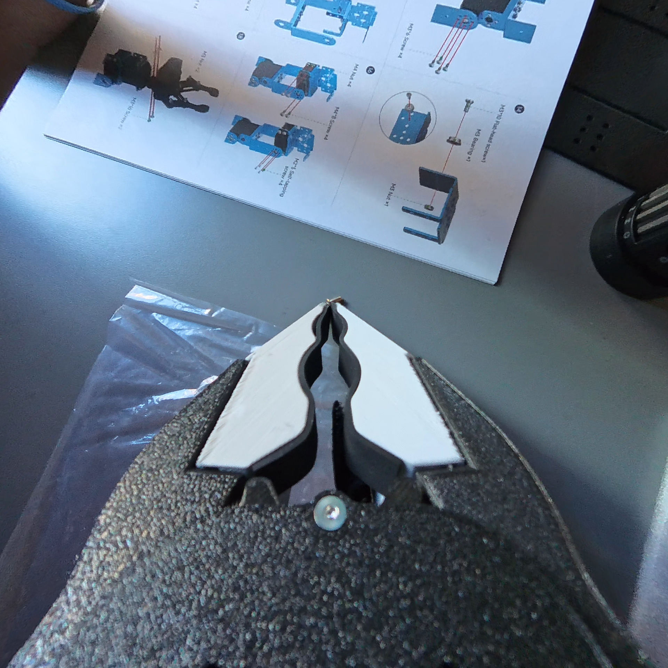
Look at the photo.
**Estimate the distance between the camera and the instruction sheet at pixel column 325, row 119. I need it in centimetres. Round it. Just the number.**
17

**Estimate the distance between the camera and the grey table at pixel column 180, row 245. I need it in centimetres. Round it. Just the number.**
16

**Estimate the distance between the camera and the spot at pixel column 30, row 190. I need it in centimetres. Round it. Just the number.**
17

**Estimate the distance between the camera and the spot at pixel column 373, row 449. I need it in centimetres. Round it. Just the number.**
7

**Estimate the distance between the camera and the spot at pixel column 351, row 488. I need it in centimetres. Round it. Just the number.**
14

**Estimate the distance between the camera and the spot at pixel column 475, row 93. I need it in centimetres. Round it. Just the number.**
16

